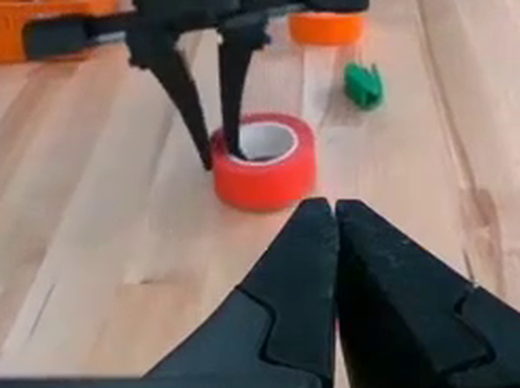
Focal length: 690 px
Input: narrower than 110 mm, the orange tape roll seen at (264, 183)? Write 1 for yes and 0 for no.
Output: 1
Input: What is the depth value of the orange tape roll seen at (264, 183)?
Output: Approx. 0.383 m.
